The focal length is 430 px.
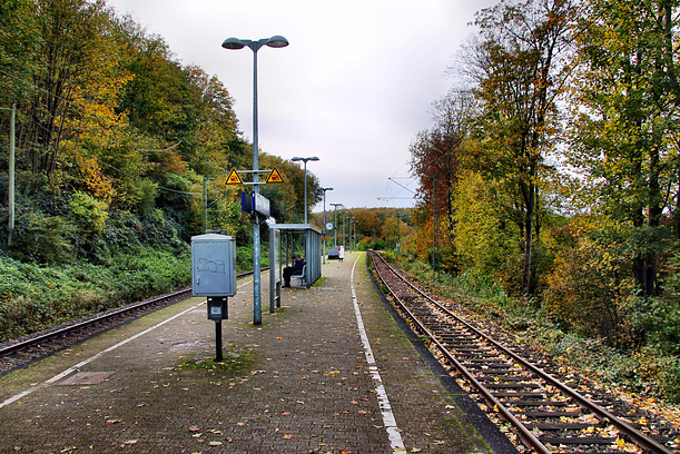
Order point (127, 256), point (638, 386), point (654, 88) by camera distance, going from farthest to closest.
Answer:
point (127, 256) > point (654, 88) > point (638, 386)

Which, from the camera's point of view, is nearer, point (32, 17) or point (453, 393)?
point (453, 393)

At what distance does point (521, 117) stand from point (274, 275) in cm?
1162

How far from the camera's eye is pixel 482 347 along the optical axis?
9.45 meters

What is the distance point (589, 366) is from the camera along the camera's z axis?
8.21 meters

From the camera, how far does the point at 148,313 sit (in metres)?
12.9

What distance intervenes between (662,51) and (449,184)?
22.6 metres

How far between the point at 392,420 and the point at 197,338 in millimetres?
5658

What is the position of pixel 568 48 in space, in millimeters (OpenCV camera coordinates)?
(8233, -6449, 15645)

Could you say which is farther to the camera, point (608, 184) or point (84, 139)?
point (84, 139)

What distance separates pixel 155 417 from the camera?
5168mm

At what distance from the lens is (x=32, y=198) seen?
17.6m

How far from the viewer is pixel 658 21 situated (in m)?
11.2

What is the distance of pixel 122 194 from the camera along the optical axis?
24.1 metres

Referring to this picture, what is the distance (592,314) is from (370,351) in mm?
11941

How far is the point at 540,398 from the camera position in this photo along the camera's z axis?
6.28 metres

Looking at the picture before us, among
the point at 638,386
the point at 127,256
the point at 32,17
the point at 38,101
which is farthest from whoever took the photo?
the point at 127,256

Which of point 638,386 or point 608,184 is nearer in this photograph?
point 638,386

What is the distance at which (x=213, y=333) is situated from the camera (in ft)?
33.0

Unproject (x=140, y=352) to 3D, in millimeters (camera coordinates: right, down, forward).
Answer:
(-3863, 2427, 8310)

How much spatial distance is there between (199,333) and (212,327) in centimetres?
68

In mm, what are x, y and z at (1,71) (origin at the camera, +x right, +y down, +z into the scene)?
(-10413, -4777, 13129)

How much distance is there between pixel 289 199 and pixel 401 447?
6154 centimetres
